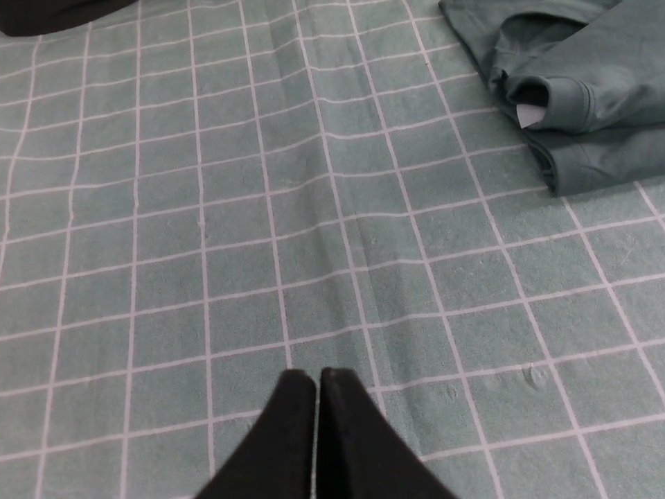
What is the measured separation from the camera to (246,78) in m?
0.52

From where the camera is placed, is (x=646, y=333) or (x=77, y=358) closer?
(x=646, y=333)

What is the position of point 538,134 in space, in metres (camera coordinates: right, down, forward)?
(0.136, -0.076, 0.424)

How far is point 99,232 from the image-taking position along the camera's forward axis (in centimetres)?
43.5

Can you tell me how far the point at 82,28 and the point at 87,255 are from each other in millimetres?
274

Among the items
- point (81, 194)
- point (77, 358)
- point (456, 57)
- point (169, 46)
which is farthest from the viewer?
point (169, 46)

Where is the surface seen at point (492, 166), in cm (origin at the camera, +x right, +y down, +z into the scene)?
(10.9, -5.6, 43.2)

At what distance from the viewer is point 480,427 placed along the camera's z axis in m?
0.33

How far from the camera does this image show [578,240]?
39.2 cm

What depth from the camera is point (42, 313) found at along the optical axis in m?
0.40

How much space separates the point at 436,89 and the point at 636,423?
274 mm

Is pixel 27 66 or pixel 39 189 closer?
pixel 39 189

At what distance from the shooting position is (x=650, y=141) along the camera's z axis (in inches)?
16.16

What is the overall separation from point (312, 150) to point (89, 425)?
23.6 centimetres

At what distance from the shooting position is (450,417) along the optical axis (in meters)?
0.34

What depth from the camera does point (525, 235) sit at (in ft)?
1.30

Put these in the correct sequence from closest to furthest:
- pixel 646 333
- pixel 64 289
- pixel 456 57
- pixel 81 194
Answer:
pixel 646 333 < pixel 64 289 < pixel 81 194 < pixel 456 57

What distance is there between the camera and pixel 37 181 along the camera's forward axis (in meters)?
0.47

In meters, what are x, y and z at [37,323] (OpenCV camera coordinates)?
(-0.191, 0.048, 0.397)

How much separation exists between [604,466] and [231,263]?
241 millimetres

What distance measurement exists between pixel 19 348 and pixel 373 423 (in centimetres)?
36.0

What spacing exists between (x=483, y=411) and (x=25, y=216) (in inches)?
13.56

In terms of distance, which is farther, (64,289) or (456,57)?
(456,57)
